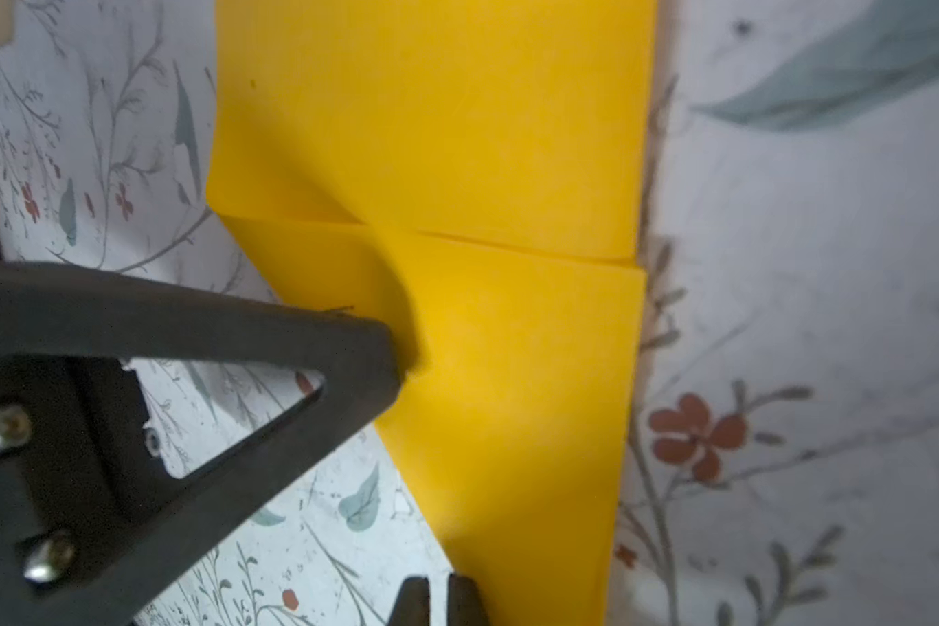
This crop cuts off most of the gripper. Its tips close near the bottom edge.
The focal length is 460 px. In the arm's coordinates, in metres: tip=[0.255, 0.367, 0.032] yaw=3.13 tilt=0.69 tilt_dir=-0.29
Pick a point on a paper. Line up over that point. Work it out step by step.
Paper: pixel (463, 117)
Going straight down, the gripper lands at: (465, 573)
Offset right in the picture ≈ 0.002 m
Offset up in the picture ≈ 0.086 m
Picture right, in the arm's axes = (cos(yaw), sin(yaw)) = (cos(3.13), sin(3.13)) = (-1.000, 0.012)
Picture up, in the arm's axes = (-sin(yaw), cos(yaw)) = (-0.012, -1.000)
Move = offset right * picture right + offset up * picture up = 0.002 * (-1.000, 0.012) + 0.086 * (-0.012, -1.000) = (-0.003, -0.086) m
Goal = tip + move = (0.255, 0.367) + (-0.003, -0.086) = (0.252, 0.281) m
Distance to move = sqrt((-0.003)^2 + (-0.086)^2) = 0.086 m
Already lined up (within 0.02 m)? 0.086 >= 0.02, so no
